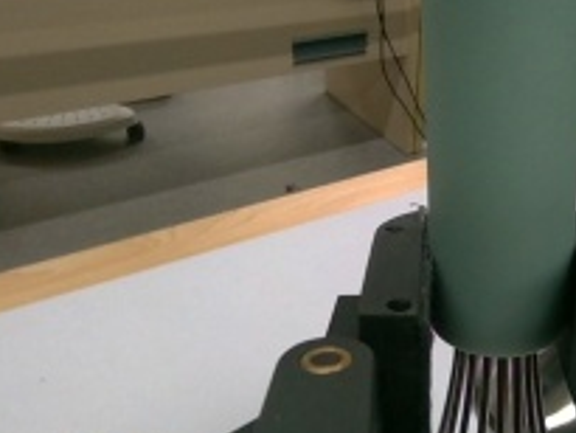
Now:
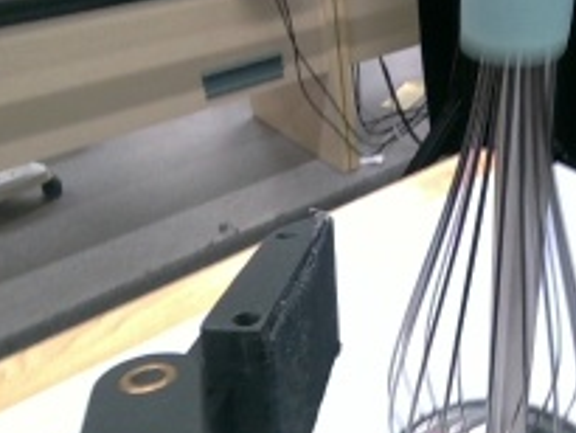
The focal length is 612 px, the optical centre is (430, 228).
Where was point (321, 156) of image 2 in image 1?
[387, 135]
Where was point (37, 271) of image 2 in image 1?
[118, 204]
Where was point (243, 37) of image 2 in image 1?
[336, 11]
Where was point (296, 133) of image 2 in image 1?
[365, 111]
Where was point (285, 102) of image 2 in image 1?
[358, 81]
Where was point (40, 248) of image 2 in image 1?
[121, 185]
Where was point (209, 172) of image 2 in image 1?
[280, 137]
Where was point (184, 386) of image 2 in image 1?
on the gripper
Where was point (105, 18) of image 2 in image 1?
out of view
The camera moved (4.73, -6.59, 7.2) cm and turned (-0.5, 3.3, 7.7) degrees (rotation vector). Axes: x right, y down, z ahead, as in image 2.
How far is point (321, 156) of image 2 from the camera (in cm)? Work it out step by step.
Same point in image 1: (387, 135)
Lens distortion: small
With the camera's turn undone = (387, 135) rotated by (0.5, -3.3, -7.7) degrees = (339, 138)
Parallax in x = 339 - 321 = 18 px
Pixels from centre = 339 - 430 = -91 px
Depth = (focal length * move right - pixels from centre * move ahead) / parallax = (612 * 4.73 - (-91) * 7.2) / 18 = (2894.76 - (-655.2)) / 18 = 3549.96 / 18 = 197.2 cm
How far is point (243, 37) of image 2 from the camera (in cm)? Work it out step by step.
Same point in image 1: (336, 11)
Lens distortion: small
With the camera's turn undone = (336, 11) rotated by (0.5, -3.3, -7.7) degrees = (270, 20)
Parallax in x = 270 - 243 = 27 px
Pixels from centre = 270 - 430 = -160 px
Depth = (focal length * move right - pixels from centre * move ahead) / parallax = (612 * 4.73 - (-160) * 7.2) / 27 = (2894.76 - (-1152)) / 27 = 4046.76 / 27 = 149.9 cm
